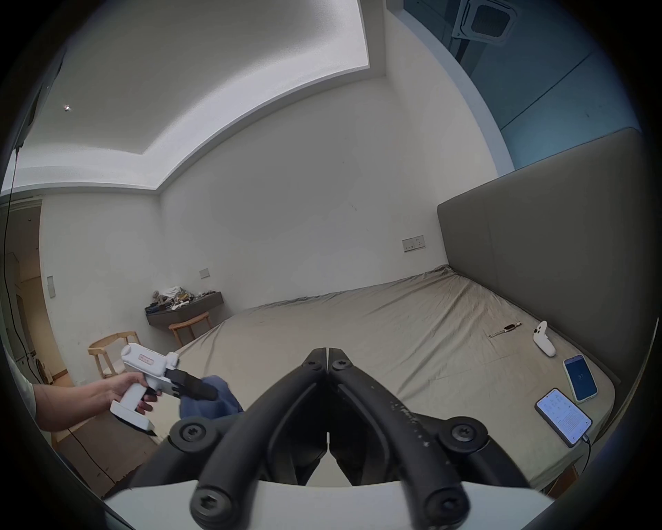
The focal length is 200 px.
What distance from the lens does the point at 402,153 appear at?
53.13 inches

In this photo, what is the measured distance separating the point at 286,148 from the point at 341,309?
146.3 centimetres

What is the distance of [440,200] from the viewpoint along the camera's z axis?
1333 mm

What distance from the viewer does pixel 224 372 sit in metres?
0.707

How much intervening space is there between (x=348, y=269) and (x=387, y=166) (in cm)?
90.6

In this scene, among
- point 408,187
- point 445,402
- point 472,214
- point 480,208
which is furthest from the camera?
point 408,187

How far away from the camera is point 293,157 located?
5.091ft

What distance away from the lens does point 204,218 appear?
1873 mm

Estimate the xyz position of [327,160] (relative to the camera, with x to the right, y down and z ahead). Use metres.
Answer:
(-0.036, -0.885, 1.496)

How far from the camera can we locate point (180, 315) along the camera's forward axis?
1412mm

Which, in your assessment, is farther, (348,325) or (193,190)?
(193,190)

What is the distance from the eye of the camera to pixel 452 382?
1.253 feet

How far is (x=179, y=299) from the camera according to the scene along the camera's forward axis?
165.0 centimetres

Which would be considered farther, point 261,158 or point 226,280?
point 226,280

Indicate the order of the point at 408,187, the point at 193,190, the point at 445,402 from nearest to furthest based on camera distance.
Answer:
the point at 445,402
the point at 408,187
the point at 193,190

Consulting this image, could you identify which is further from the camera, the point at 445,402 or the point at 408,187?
the point at 408,187

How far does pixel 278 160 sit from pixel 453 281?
67.72 inches

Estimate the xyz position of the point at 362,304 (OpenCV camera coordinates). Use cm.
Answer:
(19.6, 24.4, 119.9)

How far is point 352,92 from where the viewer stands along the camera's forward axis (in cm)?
133.3

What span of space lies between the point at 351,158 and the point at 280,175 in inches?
25.59

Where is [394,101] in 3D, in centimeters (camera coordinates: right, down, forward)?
(56.1, -144.7, 126.6)

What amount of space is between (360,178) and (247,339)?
1.422 metres

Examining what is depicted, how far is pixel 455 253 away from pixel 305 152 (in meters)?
1.447
